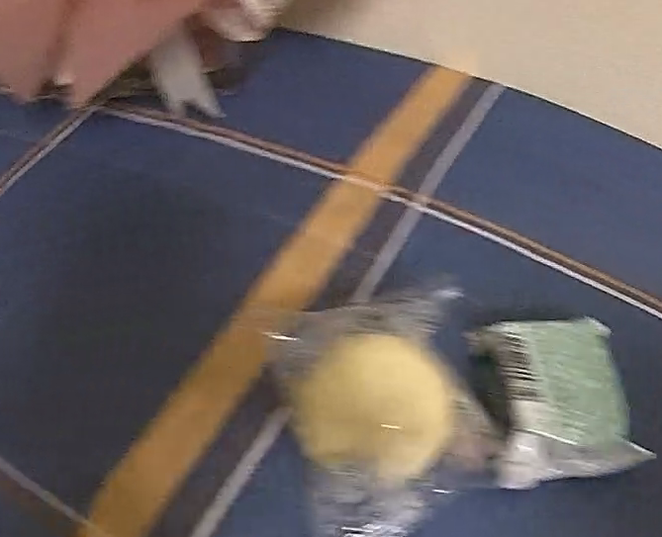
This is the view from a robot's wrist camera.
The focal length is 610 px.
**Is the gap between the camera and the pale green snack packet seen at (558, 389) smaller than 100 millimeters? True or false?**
False

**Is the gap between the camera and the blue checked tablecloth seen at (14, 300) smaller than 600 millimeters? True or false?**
True

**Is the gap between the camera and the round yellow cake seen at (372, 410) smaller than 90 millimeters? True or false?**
False

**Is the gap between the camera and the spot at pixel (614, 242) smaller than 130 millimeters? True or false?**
False

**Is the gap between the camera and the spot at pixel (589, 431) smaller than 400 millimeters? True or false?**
True

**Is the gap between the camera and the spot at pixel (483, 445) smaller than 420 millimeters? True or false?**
True

